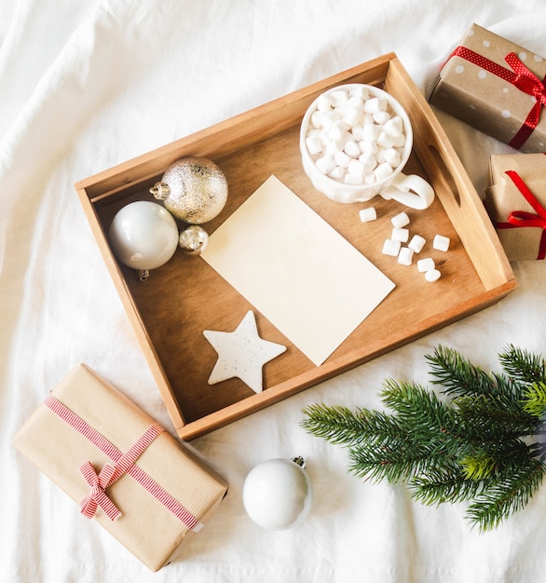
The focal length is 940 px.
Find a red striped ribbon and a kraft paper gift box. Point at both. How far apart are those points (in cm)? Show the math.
Red striped ribbon: at (117, 469), depth: about 80.3 cm
Kraft paper gift box: at (119, 466), depth: about 80.4 cm
Difference in the image plane: about 0.4 cm
Depth difference = 80.4 - 80.3 = 0.1 cm
Distance = sqrt(difference in the image plane^2 + depth difference^2) = sqrt(0.4^2 + 0.1^2) = 0.4 cm
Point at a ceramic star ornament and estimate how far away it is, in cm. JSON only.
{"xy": [241, 353], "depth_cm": 84.8}
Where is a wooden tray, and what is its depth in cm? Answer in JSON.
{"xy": [221, 306], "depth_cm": 86.1}
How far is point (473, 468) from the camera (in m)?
0.764
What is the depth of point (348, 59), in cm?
93.4
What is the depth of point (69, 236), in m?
0.908
